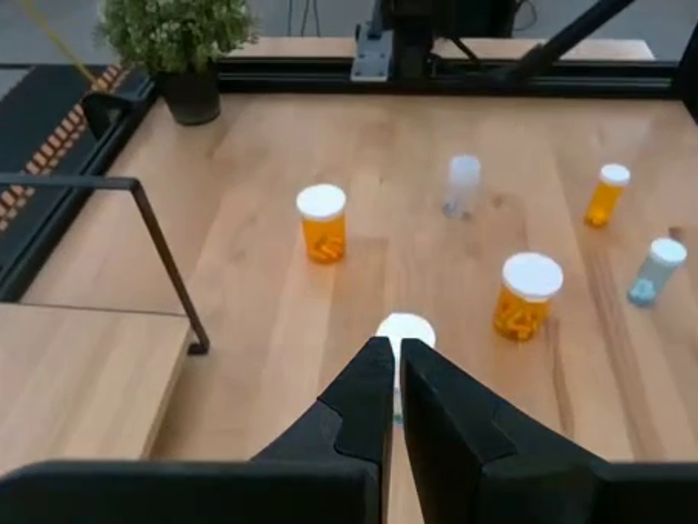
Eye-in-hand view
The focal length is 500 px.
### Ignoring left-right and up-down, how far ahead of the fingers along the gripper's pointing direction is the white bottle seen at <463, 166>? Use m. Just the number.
0.396

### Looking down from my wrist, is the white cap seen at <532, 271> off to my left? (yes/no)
No

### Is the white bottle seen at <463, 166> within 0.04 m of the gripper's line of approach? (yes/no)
No

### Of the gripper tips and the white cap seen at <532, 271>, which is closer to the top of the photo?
The white cap seen at <532, 271>

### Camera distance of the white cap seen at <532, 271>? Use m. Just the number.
0.385

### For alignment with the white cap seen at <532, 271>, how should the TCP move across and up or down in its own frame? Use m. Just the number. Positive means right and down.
0.133, 0.068

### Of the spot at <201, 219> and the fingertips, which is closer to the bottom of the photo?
The fingertips

